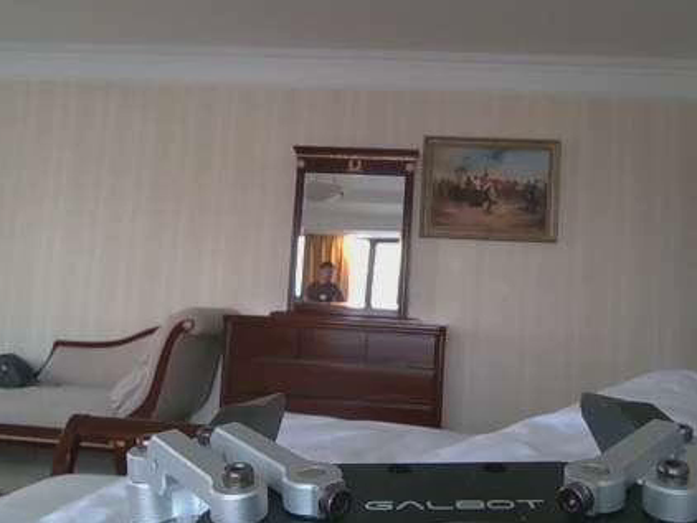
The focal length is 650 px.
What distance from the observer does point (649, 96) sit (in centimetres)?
356.2

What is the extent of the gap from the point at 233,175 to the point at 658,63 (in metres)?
2.523

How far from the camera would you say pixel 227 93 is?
3.932 m

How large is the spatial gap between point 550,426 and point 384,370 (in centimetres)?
223.0

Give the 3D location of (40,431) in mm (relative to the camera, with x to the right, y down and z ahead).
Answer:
(-1440, 798, 3168)

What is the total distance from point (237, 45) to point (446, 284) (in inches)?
72.96

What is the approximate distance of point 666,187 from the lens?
351.1cm

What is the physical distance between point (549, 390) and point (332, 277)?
4.455ft

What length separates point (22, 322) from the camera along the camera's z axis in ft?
13.111

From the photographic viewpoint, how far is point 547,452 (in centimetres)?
91.6

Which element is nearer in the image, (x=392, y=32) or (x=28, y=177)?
(x=392, y=32)

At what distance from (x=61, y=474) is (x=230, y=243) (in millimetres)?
2134

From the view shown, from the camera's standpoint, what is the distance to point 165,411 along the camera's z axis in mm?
3215

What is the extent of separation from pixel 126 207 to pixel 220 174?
59.9 cm

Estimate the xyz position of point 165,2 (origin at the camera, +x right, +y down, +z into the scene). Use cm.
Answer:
(-92.2, -131.9, 336.6)

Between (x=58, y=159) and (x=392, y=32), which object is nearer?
(x=392, y=32)

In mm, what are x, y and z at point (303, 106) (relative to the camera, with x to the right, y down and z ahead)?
(-263, -916, 3859)

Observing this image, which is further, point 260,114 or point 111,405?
point 260,114

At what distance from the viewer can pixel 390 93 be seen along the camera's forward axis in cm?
378.9

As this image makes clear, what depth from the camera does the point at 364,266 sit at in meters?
3.708

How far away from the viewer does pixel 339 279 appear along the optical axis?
3.722 m
